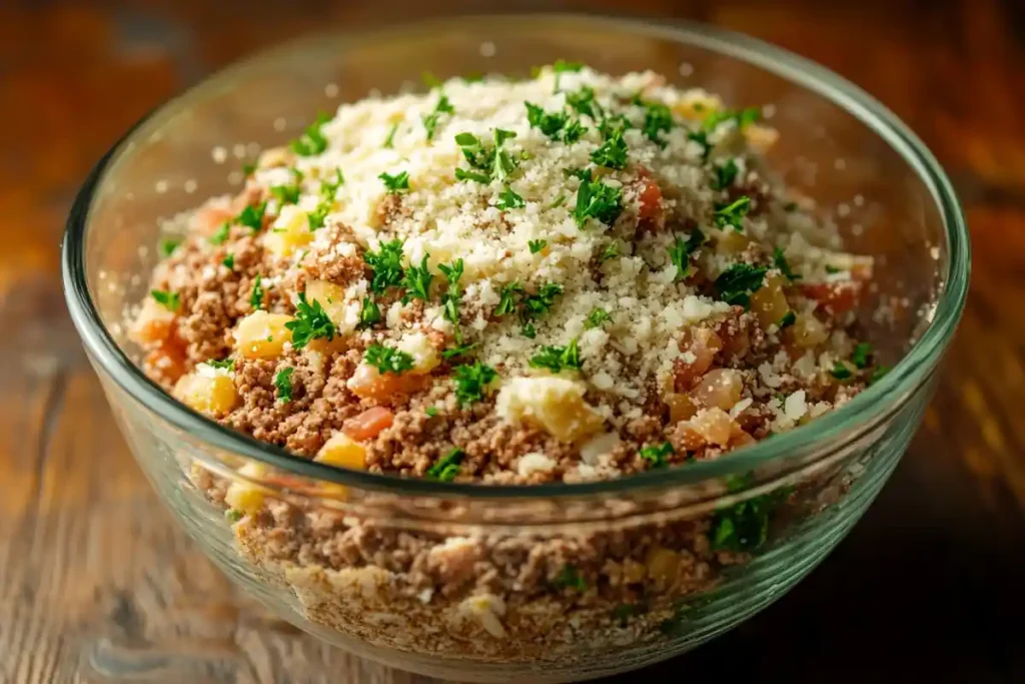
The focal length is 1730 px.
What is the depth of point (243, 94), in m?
0.541
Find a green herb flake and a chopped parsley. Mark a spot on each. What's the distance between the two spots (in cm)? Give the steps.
Green herb flake: pixel (452, 291), depth ≈ 40.9 cm
Chopped parsley: pixel (745, 522), depth ≈ 38.1 cm
Difference in the image plane ≈ 8.3 cm
Depth difference = 40.9 − 38.1 = 2.8 cm
Total distance = √(difference in the image plane² + depth difference²) = √(8.3² + 2.8²) = 8.8 cm
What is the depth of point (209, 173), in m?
0.539
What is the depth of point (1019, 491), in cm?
51.1
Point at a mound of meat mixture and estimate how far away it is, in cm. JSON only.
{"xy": [507, 334], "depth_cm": 40.8}
